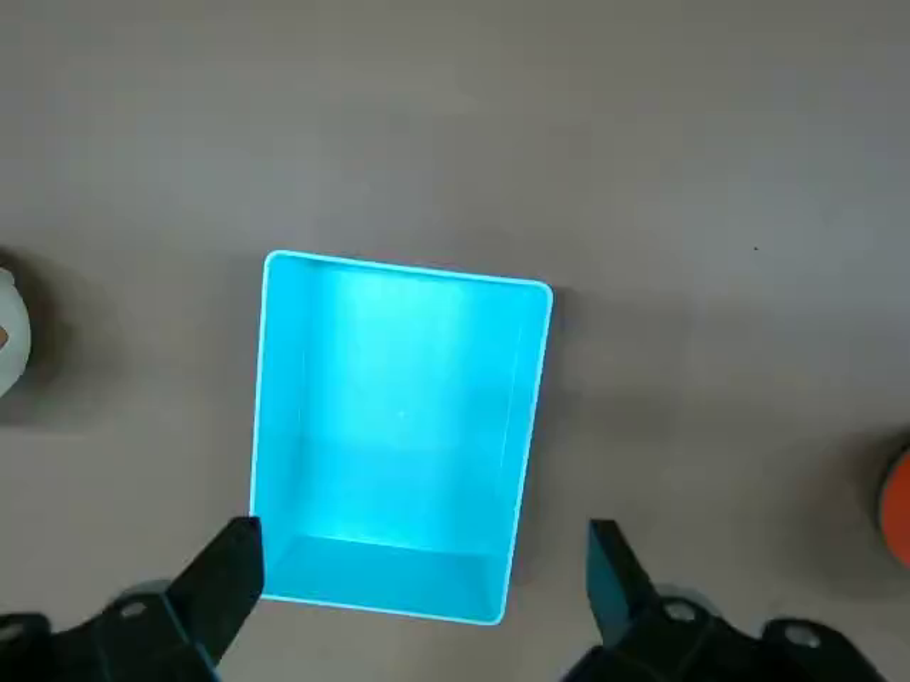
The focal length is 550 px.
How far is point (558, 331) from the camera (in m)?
0.561
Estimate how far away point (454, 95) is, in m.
0.523
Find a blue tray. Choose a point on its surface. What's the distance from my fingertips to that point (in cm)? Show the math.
Where the fingertips would meet: at (428, 527), depth ≈ 15.6 cm
Blue tray: at (395, 390), depth ≈ 57.3 cm
Forward = object depth − fingertip depth = 57.3 − 15.6 = 41.7 cm
Right of the fingertips ≈ -5.5 cm
Down from the fingertips ≈ -0.8 cm
Straight-line distance = √(forward² + right² + down²) = √(41.7² + (-5.5)² + (-0.8)²) = 42.1 cm
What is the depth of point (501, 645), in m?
0.623
